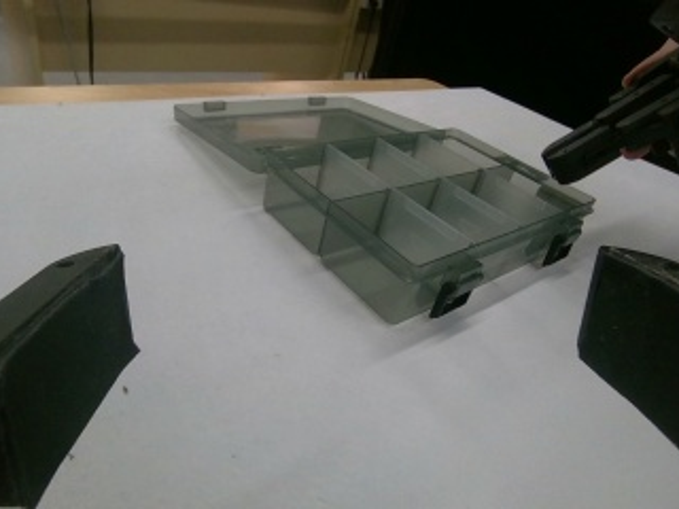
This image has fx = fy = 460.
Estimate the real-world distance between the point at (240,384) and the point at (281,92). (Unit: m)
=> Around 0.470 metres, point to point.
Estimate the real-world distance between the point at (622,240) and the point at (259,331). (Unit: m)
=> Around 0.319 metres, point to point.
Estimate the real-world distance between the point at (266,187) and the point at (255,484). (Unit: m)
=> Around 0.187 metres, point to point.
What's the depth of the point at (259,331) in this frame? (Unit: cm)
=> It's about 21.7 centimetres away.
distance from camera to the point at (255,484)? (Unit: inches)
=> Maybe 6.3 inches.
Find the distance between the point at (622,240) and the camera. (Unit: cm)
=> 38.7 centimetres from the camera.
